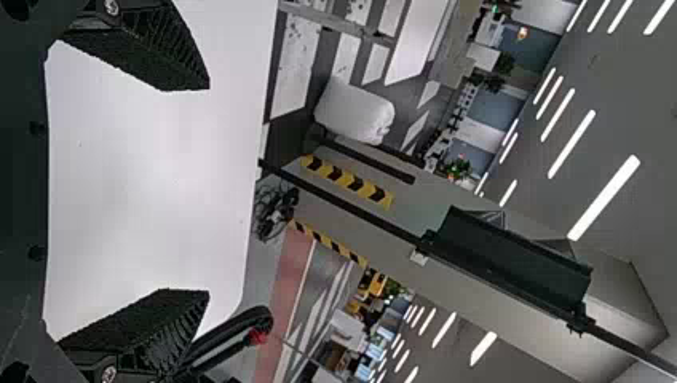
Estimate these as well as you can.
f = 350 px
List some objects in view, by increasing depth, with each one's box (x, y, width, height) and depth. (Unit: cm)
- black monitor: [431, 207, 161, 106], 168.0 cm
- white chair: [315, 77, 79, 68], 248.5 cm
- black metal pole: [313, 136, 102, 49], 249.6 cm
- black cable bundle: [252, 182, 47, 61], 266.9 cm
- green potted plant: [493, 53, 23, 24], 1141.9 cm
- green potted plant: [484, 75, 22, 19], 1177.3 cm

